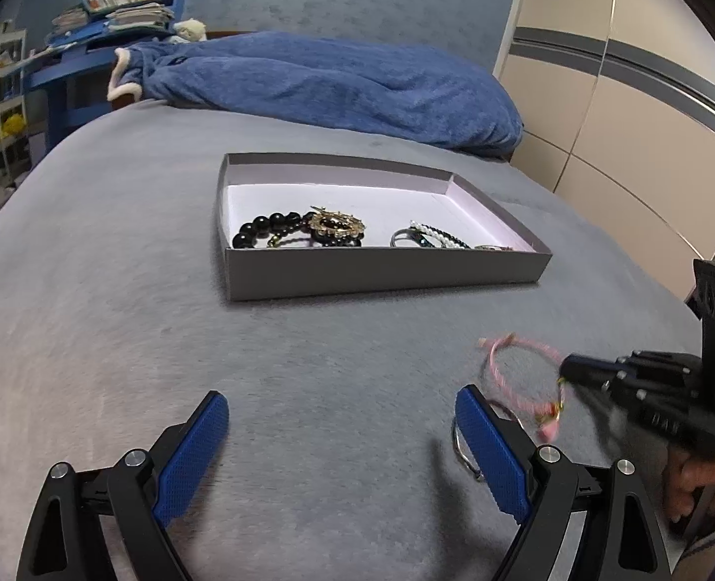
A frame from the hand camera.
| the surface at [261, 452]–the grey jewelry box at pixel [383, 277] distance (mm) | 128 |
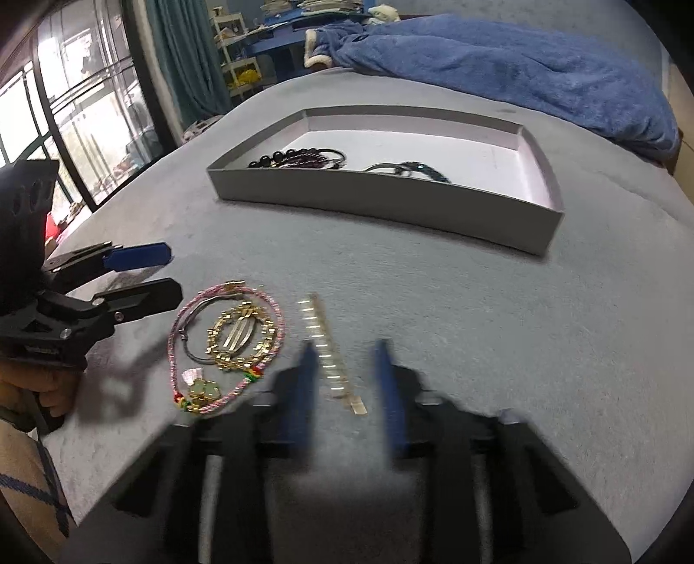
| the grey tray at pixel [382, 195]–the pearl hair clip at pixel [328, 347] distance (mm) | 101 |
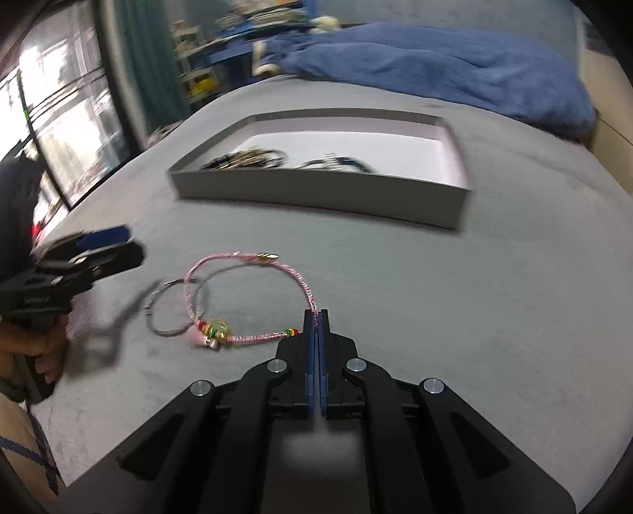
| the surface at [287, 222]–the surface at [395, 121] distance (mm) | 220 |
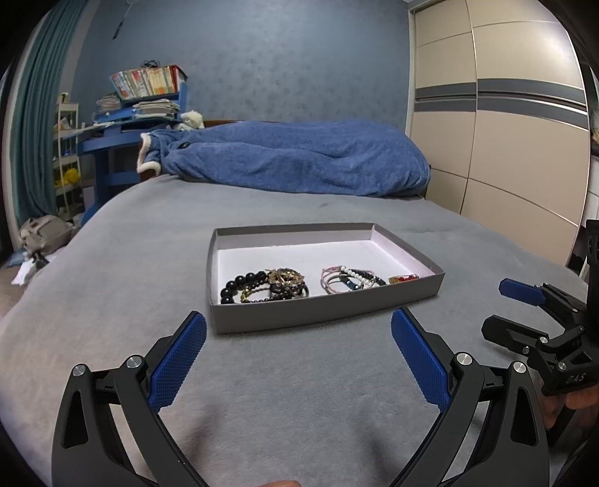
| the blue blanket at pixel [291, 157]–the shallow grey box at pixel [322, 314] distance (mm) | 863 |
